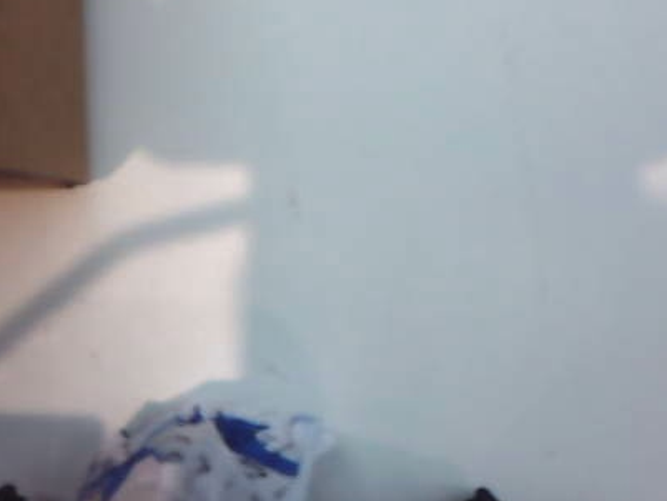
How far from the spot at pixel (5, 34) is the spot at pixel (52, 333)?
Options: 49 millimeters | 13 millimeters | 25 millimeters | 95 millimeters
49 millimeters
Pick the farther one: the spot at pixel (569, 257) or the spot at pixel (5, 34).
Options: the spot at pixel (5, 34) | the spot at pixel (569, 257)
the spot at pixel (569, 257)
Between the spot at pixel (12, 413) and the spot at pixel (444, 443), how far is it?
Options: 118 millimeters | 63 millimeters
63 millimeters
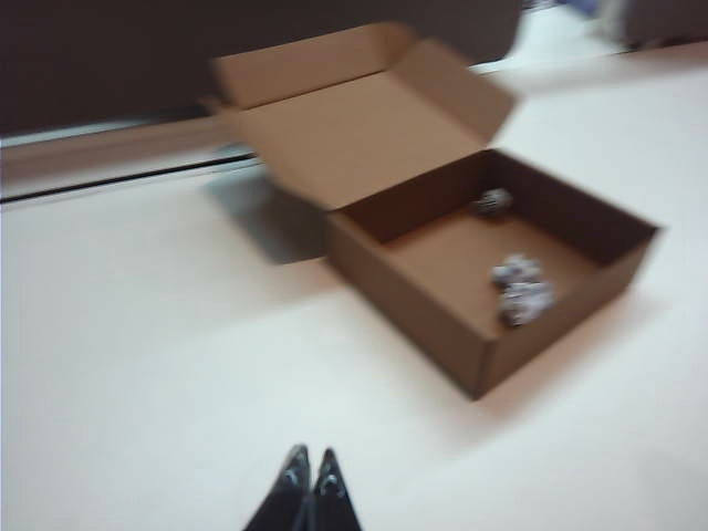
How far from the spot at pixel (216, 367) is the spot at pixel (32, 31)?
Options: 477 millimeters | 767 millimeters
477 millimeters
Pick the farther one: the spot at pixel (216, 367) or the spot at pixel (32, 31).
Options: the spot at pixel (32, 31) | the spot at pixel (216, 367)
the spot at pixel (32, 31)
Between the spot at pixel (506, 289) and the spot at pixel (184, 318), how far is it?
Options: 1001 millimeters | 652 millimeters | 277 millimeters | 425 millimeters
277 millimeters
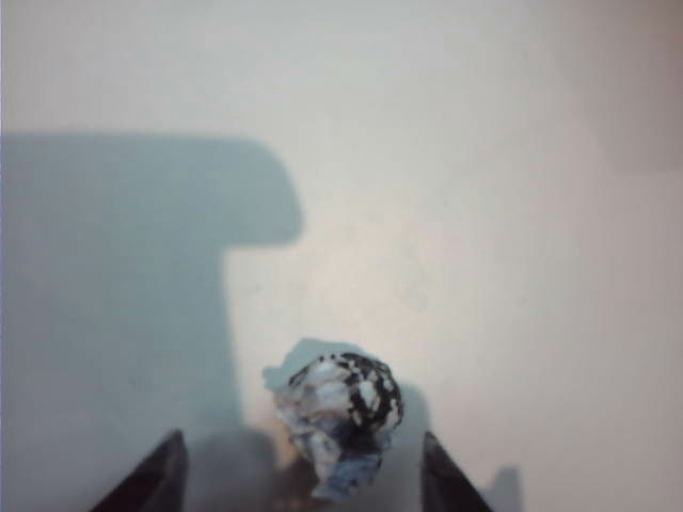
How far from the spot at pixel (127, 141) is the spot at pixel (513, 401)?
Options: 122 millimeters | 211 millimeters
122 millimeters
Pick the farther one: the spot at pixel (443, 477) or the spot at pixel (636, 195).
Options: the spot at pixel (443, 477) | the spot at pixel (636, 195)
the spot at pixel (636, 195)
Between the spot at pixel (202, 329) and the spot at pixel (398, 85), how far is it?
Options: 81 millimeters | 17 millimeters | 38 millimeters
81 millimeters
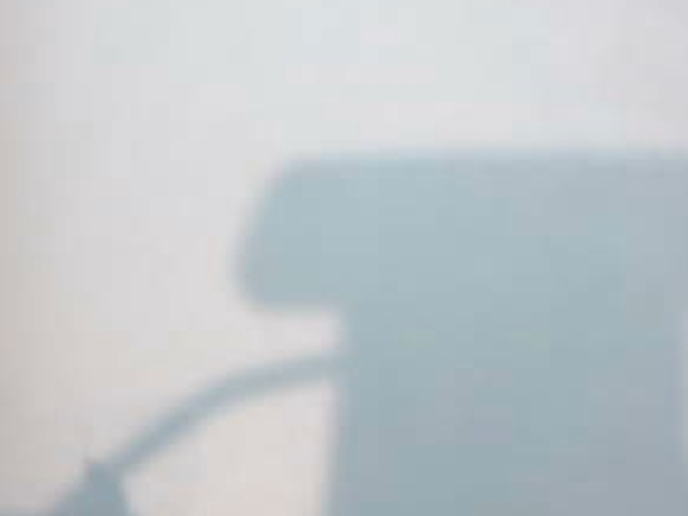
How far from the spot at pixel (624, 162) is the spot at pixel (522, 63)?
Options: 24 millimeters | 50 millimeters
24 millimeters
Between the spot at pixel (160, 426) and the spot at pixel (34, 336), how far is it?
26 millimeters
